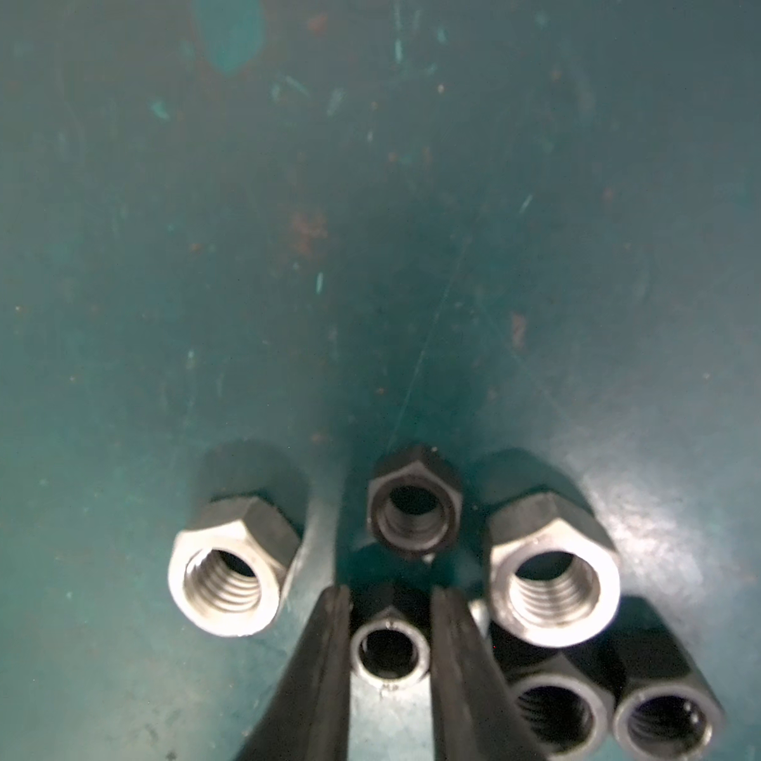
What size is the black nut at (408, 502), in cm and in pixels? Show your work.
Actual size ≈ 1.8 cm
Opposite edges: (368, 502), (462, 502)
Size in the image = 462 - 368 = 94 px
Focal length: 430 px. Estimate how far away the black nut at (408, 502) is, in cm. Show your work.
Depth = focal length × actual size / size in the image = 430 × 1.8 / 94 = 8.2 cm
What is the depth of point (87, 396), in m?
0.096
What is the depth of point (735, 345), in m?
0.078
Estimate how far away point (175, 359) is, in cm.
9.1
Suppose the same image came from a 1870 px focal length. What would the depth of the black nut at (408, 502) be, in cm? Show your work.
Depth = focal length × actual size / size in the image = 1870 × 1.8 / 94 = 35.8 cm
